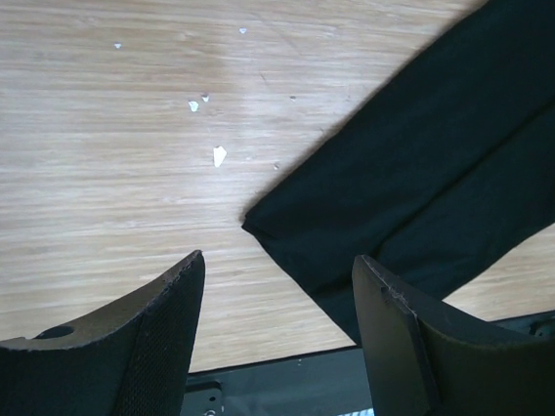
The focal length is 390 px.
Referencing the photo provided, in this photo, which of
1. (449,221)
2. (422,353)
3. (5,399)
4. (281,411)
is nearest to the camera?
(5,399)

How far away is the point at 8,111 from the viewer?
24.9cm

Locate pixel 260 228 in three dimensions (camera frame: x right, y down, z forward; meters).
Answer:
(-0.014, 0.018, 0.325)

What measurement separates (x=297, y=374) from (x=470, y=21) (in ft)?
1.224

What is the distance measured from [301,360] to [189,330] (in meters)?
0.319

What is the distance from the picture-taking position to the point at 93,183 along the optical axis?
0.281 meters

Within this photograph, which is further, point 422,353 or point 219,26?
point 219,26

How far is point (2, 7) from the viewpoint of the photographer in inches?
8.93

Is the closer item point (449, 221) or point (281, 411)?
point (449, 221)

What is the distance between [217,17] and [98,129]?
0.111 metres

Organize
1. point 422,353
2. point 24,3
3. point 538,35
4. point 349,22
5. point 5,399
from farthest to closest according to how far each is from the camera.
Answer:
point 538,35 → point 349,22 → point 24,3 → point 422,353 → point 5,399

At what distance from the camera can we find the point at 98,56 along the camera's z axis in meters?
0.248

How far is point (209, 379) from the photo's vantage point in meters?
0.389

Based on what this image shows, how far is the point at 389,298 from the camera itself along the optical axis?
98mm

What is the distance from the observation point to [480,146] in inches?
13.69

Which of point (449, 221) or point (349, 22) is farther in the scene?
point (449, 221)

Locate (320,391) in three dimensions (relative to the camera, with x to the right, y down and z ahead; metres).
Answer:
(0.049, 0.210, 0.435)

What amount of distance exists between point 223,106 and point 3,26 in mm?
136

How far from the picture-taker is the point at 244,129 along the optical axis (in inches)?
11.46

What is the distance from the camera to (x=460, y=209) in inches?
14.69

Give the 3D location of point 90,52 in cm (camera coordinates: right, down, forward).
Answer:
(-11.9, -9.9, 24.6)

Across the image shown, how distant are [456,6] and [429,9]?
0.079 feet

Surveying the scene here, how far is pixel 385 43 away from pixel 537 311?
41.8 centimetres
